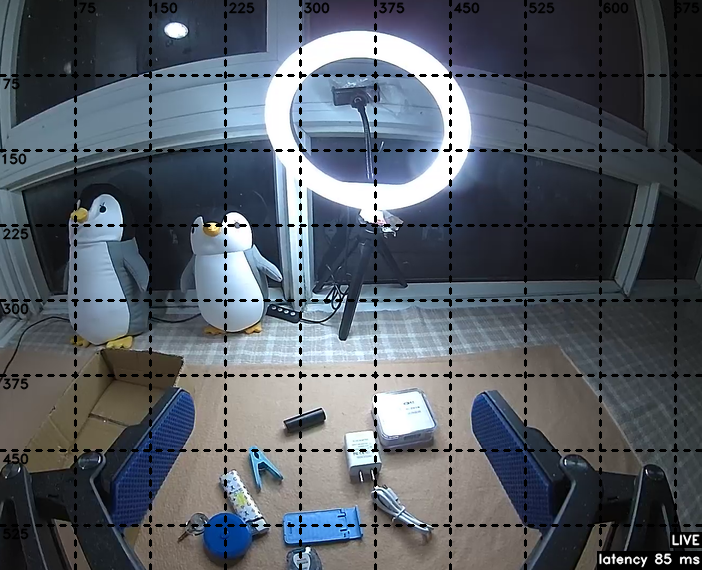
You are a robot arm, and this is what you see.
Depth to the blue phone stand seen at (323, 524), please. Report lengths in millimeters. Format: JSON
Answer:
{"answer_mm": 266}
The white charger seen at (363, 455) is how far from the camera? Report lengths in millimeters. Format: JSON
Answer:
{"answer_mm": 326}
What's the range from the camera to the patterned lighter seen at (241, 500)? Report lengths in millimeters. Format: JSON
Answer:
{"answer_mm": 275}
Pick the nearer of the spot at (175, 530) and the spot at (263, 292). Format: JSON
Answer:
{"answer": "spot at (175, 530)"}
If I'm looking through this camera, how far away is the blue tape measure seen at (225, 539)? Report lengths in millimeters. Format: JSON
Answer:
{"answer_mm": 227}
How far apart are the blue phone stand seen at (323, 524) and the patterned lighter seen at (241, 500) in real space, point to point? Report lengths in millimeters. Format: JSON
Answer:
{"answer_mm": 88}
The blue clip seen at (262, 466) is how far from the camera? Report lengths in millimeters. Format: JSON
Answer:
{"answer_mm": 321}
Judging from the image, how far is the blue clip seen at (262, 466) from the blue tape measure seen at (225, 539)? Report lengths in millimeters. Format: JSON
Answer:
{"answer_mm": 104}
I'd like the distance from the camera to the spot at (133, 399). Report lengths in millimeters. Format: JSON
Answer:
{"answer_mm": 383}
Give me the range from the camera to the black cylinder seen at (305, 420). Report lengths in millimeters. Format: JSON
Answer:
{"answer_mm": 380}
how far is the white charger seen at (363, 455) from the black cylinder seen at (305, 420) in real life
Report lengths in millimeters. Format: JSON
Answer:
{"answer_mm": 90}
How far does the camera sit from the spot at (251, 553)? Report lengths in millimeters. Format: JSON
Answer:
{"answer_mm": 231}
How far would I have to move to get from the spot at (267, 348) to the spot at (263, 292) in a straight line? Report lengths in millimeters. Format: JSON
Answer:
{"answer_mm": 97}
